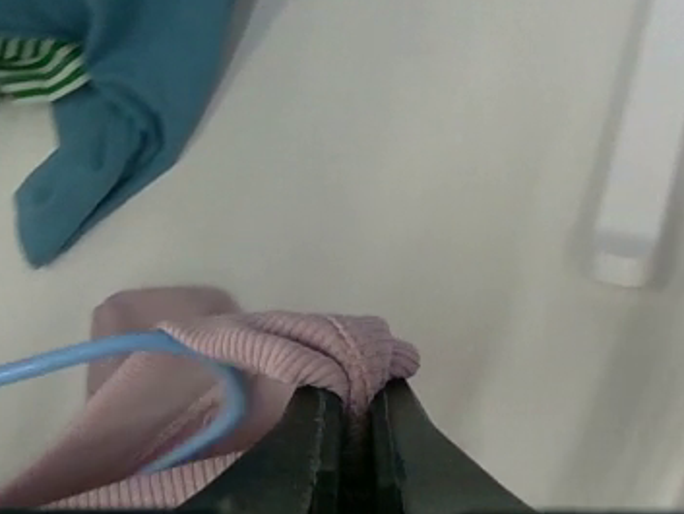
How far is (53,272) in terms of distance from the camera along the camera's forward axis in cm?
48.3

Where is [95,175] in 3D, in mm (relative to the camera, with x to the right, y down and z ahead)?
(-145, -48, 454)

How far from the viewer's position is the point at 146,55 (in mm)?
439

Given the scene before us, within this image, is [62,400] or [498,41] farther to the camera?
[62,400]

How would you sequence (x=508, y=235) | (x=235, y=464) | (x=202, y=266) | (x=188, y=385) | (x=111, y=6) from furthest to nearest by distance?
1. (x=202, y=266)
2. (x=111, y=6)
3. (x=508, y=235)
4. (x=188, y=385)
5. (x=235, y=464)

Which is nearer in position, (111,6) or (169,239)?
(111,6)

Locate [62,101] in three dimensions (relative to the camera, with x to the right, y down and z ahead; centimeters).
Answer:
(-18.0, -10.0, 49.8)

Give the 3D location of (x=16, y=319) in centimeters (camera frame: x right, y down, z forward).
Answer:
(-20.6, 4.0, 48.5)

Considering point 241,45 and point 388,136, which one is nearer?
point 388,136

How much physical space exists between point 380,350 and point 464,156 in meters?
0.289

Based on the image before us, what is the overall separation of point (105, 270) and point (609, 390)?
30.0 centimetres

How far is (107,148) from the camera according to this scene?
1.491 feet

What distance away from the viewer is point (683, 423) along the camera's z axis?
0.333 m

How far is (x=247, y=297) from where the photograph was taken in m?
0.429

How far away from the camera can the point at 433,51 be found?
0.426 m

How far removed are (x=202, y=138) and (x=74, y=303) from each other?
0.128 m

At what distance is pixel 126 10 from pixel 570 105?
0.801ft

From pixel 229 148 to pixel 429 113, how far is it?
0.123 meters

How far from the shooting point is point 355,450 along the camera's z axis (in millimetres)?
117

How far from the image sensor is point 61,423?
0.452 meters

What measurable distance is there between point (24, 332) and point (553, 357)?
32.3 cm

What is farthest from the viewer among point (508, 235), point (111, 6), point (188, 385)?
point (111, 6)

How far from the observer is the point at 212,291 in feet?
1.434
